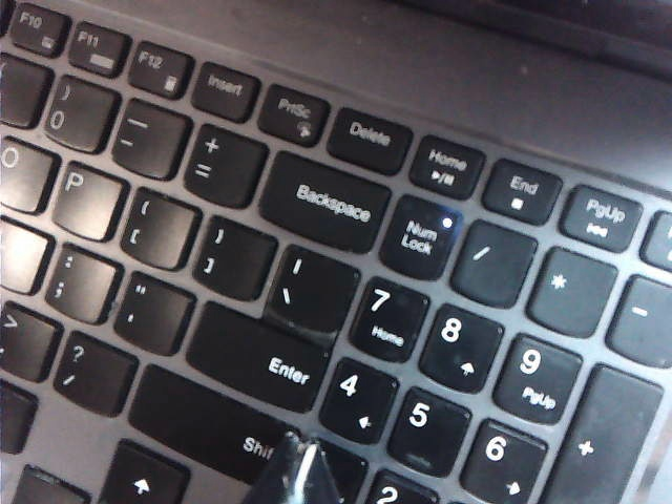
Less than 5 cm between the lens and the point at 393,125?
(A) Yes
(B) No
B
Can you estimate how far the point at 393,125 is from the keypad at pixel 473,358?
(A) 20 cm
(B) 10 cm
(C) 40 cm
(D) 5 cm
D
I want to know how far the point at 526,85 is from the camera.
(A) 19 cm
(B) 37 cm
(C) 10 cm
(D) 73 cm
C
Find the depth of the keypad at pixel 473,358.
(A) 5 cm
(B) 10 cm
B
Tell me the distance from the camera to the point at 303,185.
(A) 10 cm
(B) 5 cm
A
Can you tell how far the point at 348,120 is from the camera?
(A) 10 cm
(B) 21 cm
A
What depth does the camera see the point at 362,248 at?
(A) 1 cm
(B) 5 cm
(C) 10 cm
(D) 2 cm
C
